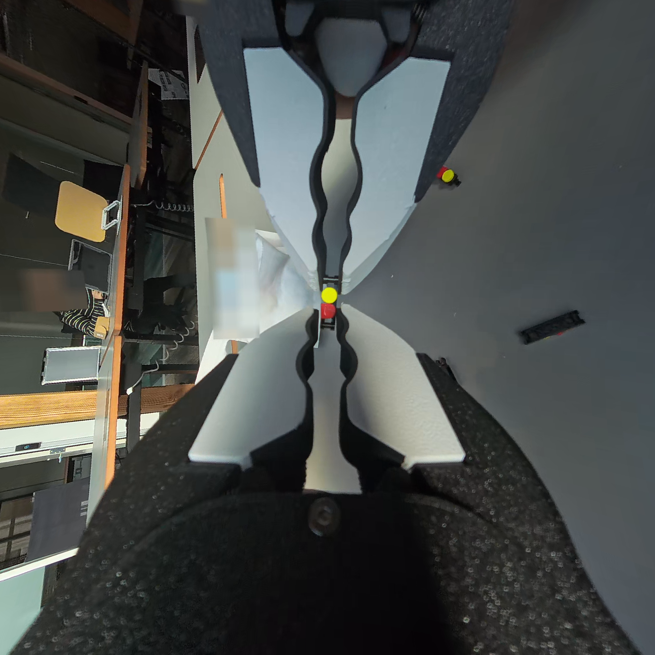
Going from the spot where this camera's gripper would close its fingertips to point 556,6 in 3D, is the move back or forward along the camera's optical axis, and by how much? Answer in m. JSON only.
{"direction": "forward", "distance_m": 0.026}

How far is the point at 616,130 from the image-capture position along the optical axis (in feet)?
0.478

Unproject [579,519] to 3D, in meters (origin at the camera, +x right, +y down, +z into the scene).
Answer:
(0.130, 0.099, 0.142)

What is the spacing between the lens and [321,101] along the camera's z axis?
9.3 centimetres

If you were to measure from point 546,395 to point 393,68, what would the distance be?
0.174m

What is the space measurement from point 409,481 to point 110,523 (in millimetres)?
60

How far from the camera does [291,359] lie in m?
0.093

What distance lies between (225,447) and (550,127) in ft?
0.796

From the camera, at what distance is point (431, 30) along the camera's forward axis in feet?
0.261

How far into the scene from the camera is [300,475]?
0.888 ft

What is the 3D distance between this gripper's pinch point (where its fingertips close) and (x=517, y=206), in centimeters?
14.4

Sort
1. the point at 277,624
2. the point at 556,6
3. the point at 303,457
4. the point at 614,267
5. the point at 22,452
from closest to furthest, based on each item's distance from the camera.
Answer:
the point at 277,624, the point at 303,457, the point at 614,267, the point at 556,6, the point at 22,452

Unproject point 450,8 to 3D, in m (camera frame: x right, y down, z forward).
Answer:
(0.034, -0.089, 0.077)

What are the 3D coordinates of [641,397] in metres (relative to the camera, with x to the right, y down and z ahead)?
(0.150, 0.033, 0.131)

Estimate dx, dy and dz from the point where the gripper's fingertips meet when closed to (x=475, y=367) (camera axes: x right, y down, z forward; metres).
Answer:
(0.101, 0.036, 0.042)

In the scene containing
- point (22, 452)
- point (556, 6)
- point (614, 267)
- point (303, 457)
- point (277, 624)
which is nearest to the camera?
point (277, 624)

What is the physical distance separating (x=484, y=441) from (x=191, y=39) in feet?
4.471

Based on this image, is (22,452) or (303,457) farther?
(22,452)

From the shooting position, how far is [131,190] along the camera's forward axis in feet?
6.125

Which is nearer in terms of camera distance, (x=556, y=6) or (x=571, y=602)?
(x=571, y=602)

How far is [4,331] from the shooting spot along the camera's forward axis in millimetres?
2769

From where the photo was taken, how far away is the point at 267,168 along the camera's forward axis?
0.351ft

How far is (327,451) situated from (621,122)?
0.312 m

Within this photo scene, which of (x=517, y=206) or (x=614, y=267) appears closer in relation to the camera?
(x=614, y=267)

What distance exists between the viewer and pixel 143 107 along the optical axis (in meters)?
2.128

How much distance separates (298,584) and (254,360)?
61 millimetres

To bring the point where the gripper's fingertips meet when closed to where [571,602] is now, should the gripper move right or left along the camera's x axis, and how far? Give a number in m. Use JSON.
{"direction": "right", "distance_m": 0.039}
